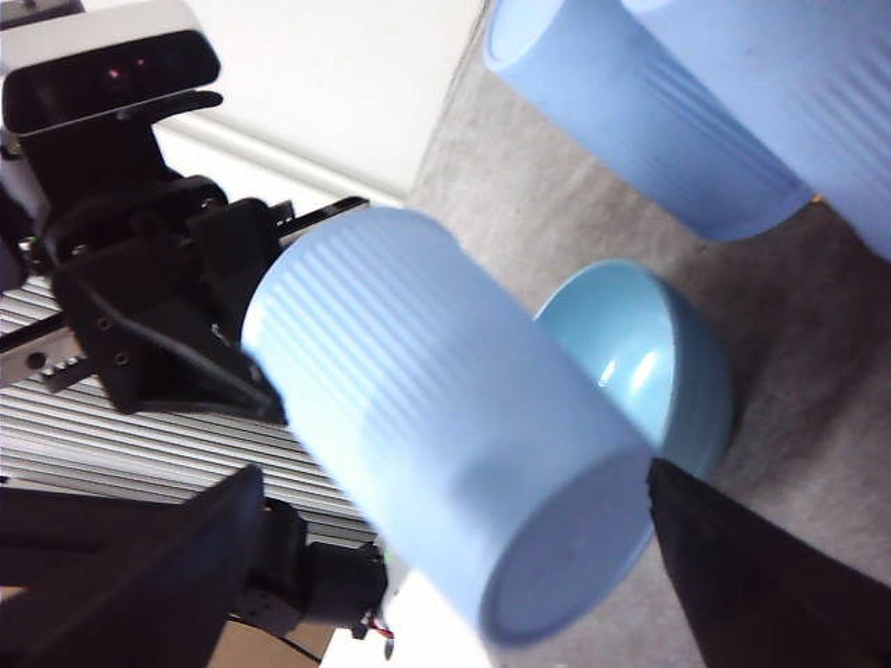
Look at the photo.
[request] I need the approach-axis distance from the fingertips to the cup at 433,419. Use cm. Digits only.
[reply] 2.4
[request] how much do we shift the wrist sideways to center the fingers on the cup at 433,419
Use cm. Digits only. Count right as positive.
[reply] -0.6
